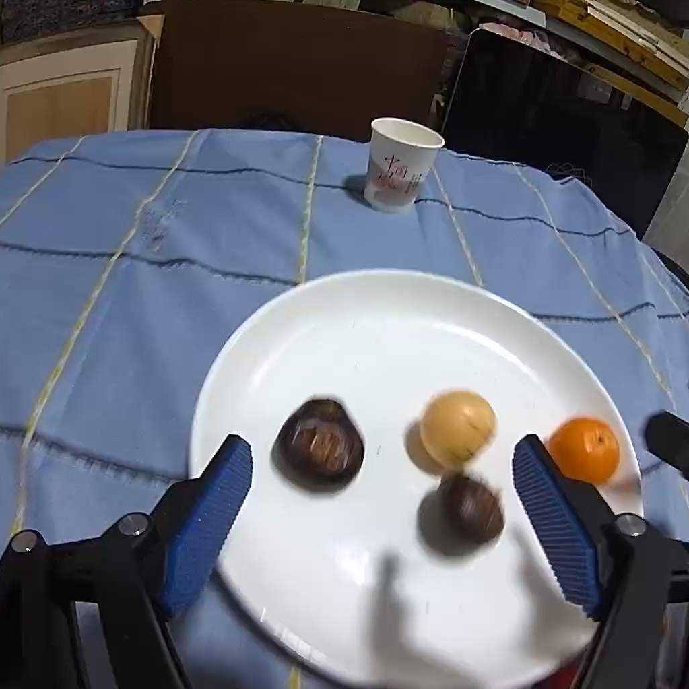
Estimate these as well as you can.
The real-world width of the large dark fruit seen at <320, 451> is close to 4.1 centimeters.
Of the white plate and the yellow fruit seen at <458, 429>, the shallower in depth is the yellow fruit.
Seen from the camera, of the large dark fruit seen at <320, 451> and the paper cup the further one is the paper cup.
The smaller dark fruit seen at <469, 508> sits 18.2 centimeters from the camera.
